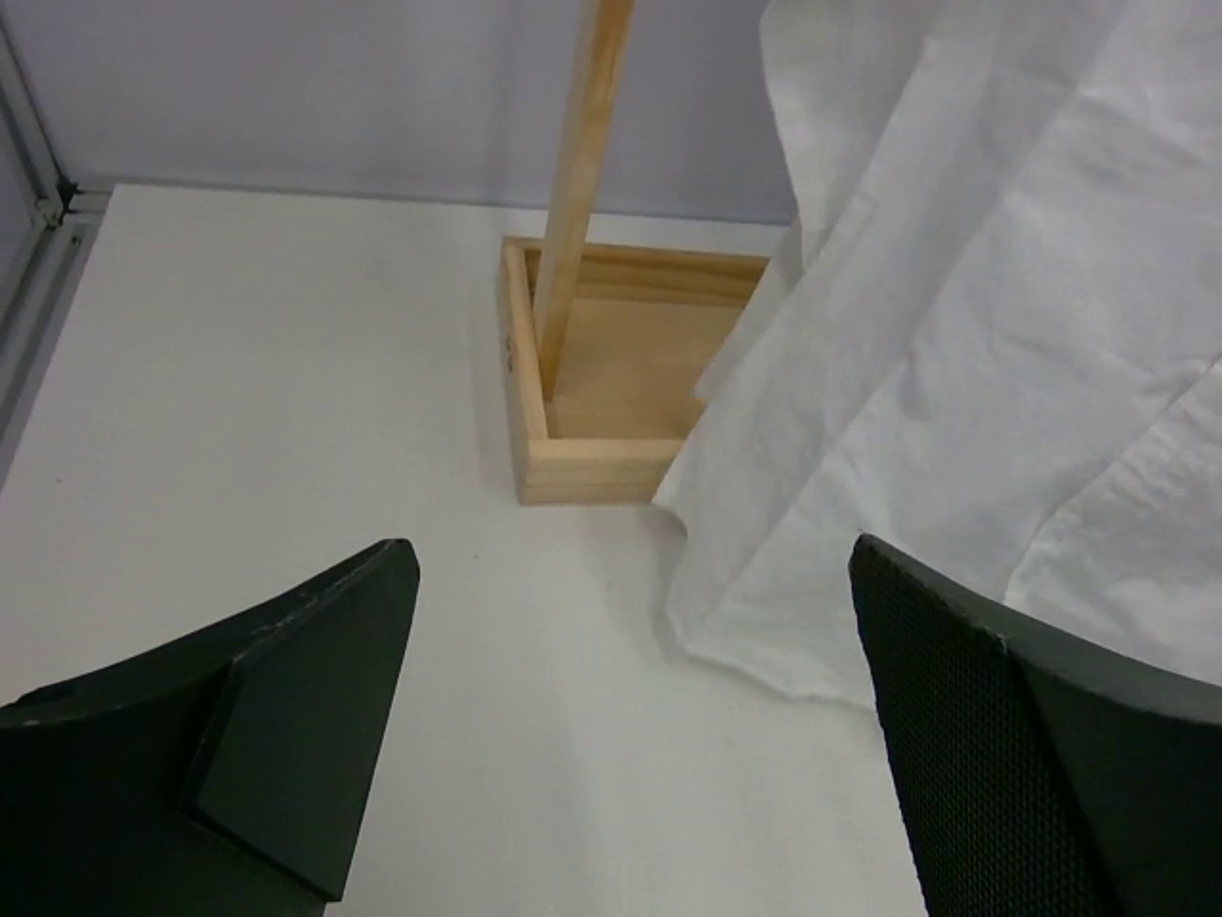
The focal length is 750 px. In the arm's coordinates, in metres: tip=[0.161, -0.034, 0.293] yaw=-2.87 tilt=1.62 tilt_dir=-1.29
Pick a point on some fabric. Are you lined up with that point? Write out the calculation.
Fabric: at (965, 373)
Spot straight below the gripper: (509, 896)
Gap right in the picture ≈ 0.158 m
Gap up in the picture ≈ 0.157 m
Picture right, in the arm's axes = (cos(yaw), sin(yaw)) = (cos(-2.87), sin(-2.87)) = (-0.963, -0.268)
Picture up, in the arm's axes = (-sin(yaw), cos(yaw)) = (0.268, -0.963)
Move = gap right · picture right + gap up · picture up = 0.158 · (-0.963, -0.268) + 0.157 · (0.268, -0.963) = (-0.110, -0.194) m
New position = tip + move = (0.161, -0.034) + (-0.110, -0.194) = (0.051, -0.228) m
Distance to move = √((-0.110)² + (-0.194)²) = 0.223 m
Lined up (within 0.02 m)? 0.223 ≥ 0.02, so no
